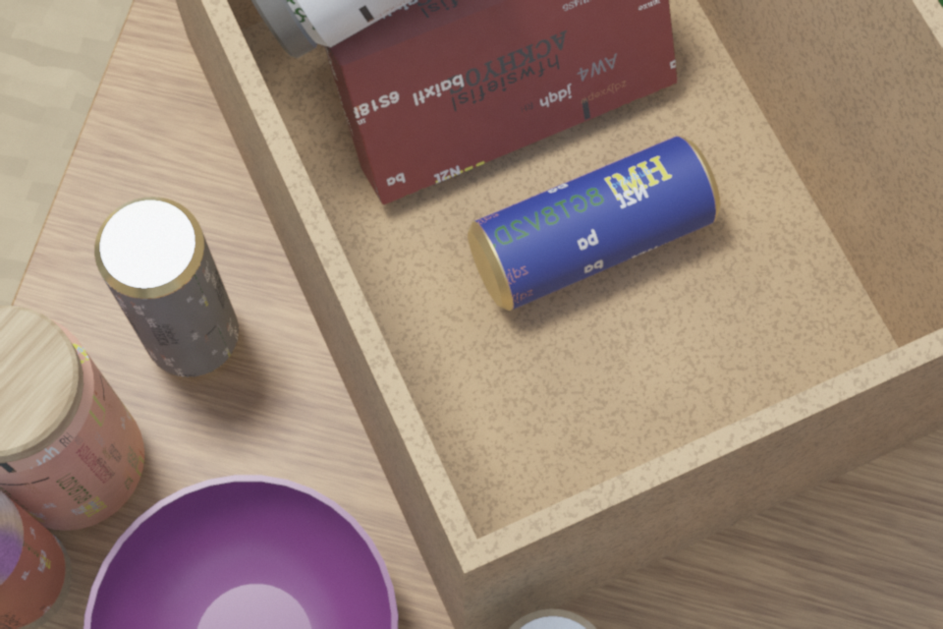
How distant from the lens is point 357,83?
0.829 m

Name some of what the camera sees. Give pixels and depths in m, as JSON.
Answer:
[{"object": "can", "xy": [593, 222], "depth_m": 0.848}]

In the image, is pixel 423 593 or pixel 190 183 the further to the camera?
pixel 190 183

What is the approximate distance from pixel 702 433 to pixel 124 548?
12.36 inches

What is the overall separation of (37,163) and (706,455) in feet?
4.078

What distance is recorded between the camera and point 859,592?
836 millimetres

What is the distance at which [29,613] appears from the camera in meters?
0.799

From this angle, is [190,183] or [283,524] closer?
[283,524]

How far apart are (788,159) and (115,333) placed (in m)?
0.399

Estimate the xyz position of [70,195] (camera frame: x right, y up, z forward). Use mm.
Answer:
(-232, 69, 912)

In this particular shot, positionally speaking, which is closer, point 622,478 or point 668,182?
point 622,478

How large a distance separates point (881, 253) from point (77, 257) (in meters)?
0.449

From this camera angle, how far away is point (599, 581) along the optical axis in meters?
0.814

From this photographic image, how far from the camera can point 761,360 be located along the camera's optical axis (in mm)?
877

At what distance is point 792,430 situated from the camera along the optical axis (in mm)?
656

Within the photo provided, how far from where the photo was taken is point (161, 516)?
0.801m

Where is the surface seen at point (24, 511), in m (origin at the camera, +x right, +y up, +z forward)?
(-0.219, -0.096, 0.770)

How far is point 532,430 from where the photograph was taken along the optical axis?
862 mm
